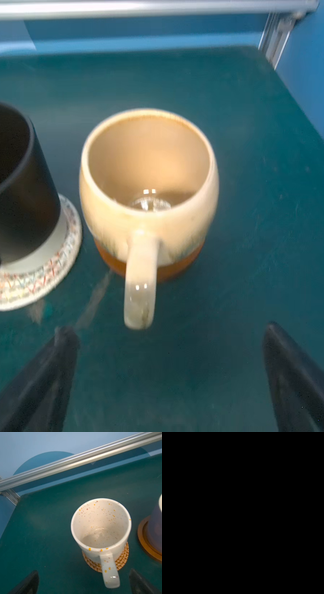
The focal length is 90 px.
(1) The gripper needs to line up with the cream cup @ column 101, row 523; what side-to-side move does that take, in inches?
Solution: 1.7 inches to the right
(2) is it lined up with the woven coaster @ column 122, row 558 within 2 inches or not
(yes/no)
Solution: No
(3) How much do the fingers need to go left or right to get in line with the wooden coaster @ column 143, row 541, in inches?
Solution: 5.0 inches to the right
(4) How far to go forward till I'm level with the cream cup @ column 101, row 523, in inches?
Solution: Approximately 4.6 inches
